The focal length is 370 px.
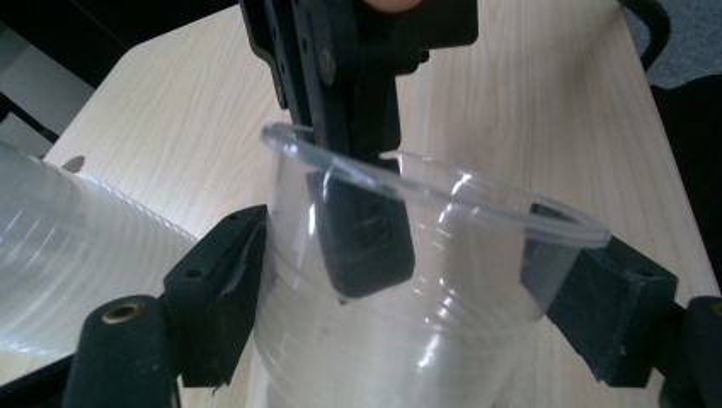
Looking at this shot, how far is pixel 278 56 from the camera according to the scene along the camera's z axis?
0.388 ft

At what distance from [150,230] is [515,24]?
250 millimetres

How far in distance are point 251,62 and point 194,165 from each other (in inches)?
5.15

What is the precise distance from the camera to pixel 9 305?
0.400 ft

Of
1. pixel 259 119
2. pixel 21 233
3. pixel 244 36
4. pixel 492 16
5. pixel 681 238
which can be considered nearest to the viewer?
pixel 21 233

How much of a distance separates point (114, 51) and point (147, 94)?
1108 millimetres

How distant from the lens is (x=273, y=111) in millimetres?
304

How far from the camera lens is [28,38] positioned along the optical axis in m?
1.07

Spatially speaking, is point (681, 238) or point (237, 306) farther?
point (681, 238)

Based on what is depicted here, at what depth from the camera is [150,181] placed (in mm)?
322

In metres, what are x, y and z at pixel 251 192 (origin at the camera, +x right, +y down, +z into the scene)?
(-0.077, -0.008, 0.258)

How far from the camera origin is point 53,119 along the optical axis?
4.827 feet

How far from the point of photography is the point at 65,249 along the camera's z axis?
0.419ft

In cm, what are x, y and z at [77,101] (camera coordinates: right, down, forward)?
(-119.4, -43.5, 154.1)

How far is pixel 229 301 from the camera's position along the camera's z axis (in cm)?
7.2

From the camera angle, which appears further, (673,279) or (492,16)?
(492,16)

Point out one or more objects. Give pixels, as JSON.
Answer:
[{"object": "clear plastic cup", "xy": [401, 281]}]

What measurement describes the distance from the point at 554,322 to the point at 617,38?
7.68 inches
